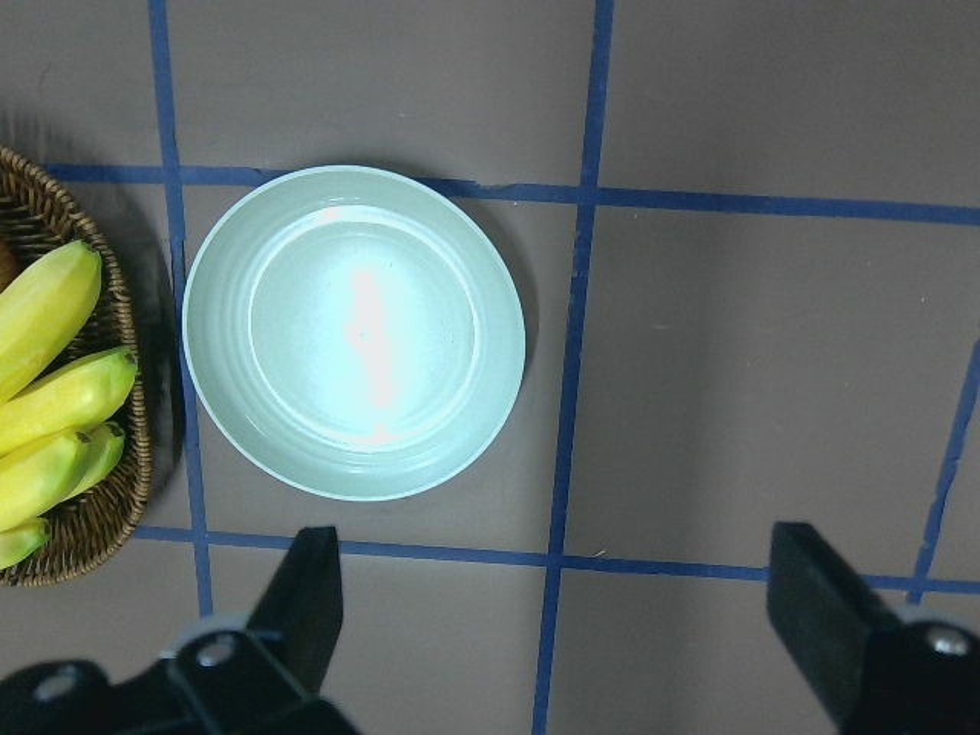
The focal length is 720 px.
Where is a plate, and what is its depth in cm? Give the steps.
Pixel: (356, 322)
Edge pixels: (184, 333), (522, 333)
Size in the image = 522 − 184 = 338 px
True size ≈ 19.4 cm
Distance from the camera = focal length × true size / size in the image = 720 × 19.4 / 338 = 41.3 cm
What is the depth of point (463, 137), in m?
0.396
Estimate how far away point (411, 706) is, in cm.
51.4
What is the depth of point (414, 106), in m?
0.392
